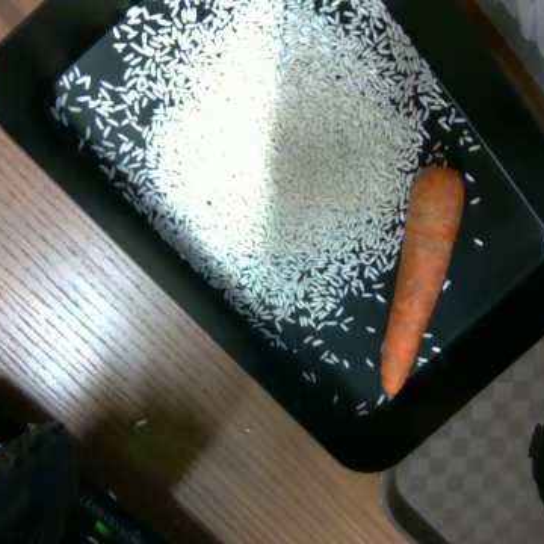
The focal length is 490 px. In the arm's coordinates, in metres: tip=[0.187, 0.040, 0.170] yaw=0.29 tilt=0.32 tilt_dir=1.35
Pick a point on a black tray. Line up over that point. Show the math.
Black tray: pixel (537, 266)
Where the gripper would land: (247, 275)
Offset right in the image: about 0.171 m
Offset up in the image: about 0.002 m
Image right, in the arm's axes = (cos(yaw), sin(yaw)) = (cos(0.29), sin(0.29)) = (0.958, 0.286)
Image up, in the arm's axes = (-sin(yaw), cos(yaw)) = (-0.286, 0.958)
Move = offset right * image right + offset up * image up = 0.171 * (0.958, 0.286) + 0.002 * (-0.286, 0.958) = (0.163, 0.051) m
Target = tip + move = (0.187, 0.040) + (0.163, 0.051) = (0.350, 0.091) m
Length of the move = sqrt(0.163^2 + 0.051^2) = 0.171 m
Lined up to begin with (within 0.02 m)? 0.171 >= 0.02, so no
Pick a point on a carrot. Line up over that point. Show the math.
Carrot: pixel (437, 201)
Where the gripper would land: (247, 275)
Offset right in the image: about 0.095 m
Offset up in the image: about 0.041 m
Image right, in the arm's axes = (cos(yaw), sin(yaw)) = (cos(0.29), sin(0.29)) = (0.958, 0.286)
Image up, in the arm's axes = (-sin(yaw), cos(yaw)) = (-0.286, 0.958)
Move = offset right * image right + offset up * image up = 0.095 * (0.958, 0.286) + 0.041 * (-0.286, 0.958) = (0.079, 0.066) m
Target = tip + move = (0.187, 0.040) + (0.079, 0.066) = (0.266, 0.106) m
Length of the move = sqrt(0.079^2 + 0.066^2) = 0.103 m
Lined up to begin with (within 0.02 m)? 0.103 >= 0.02, so no
